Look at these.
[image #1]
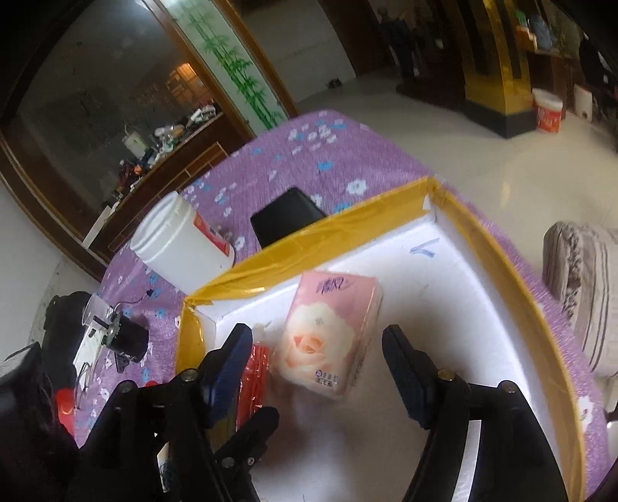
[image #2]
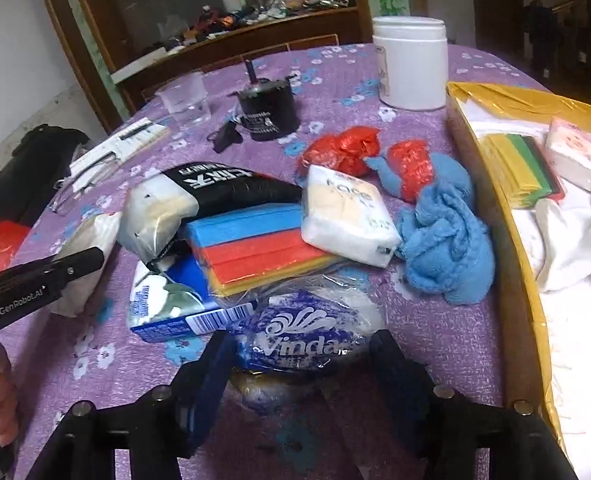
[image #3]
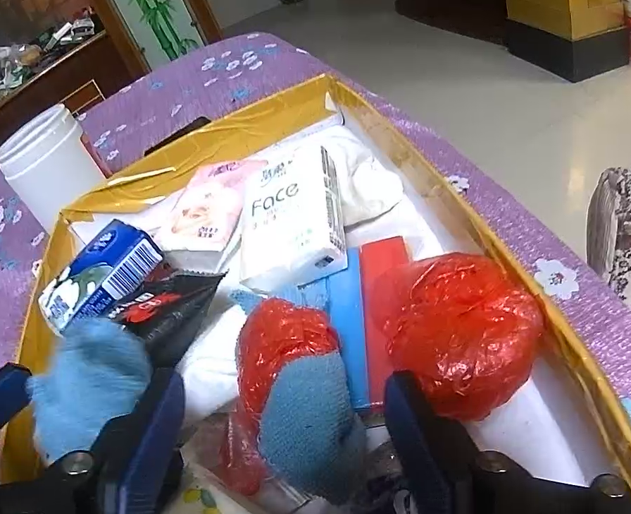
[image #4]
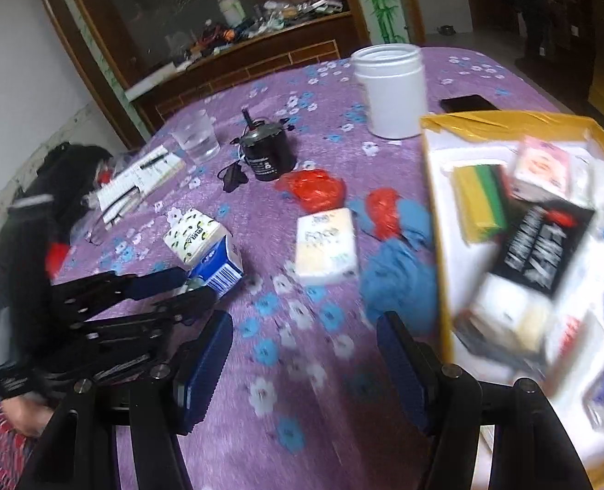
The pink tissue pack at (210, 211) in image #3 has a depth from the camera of 245 millimetres.
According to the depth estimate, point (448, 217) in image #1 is 142 millimetres from the camera.
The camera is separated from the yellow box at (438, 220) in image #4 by 171 millimetres.
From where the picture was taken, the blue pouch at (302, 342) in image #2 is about 107 millimetres away.
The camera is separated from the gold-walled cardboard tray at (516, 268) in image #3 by 136 millimetres.
